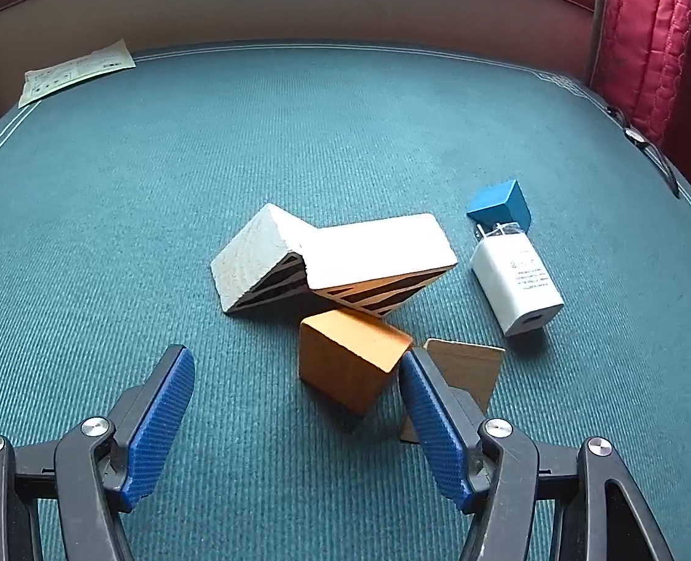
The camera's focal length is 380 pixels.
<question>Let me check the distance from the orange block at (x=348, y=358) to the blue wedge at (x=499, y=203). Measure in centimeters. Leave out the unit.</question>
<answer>13.2</answer>
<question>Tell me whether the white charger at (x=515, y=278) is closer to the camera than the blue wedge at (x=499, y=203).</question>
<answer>Yes</answer>
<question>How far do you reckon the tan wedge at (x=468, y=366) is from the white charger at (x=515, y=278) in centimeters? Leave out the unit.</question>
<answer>5.5</answer>
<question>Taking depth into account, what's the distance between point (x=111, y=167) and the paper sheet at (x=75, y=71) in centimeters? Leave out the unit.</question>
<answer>24.0</answer>
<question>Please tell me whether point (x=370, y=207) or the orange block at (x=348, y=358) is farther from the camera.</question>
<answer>point (x=370, y=207)</answer>
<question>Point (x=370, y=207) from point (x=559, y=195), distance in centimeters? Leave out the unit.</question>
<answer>14.8</answer>
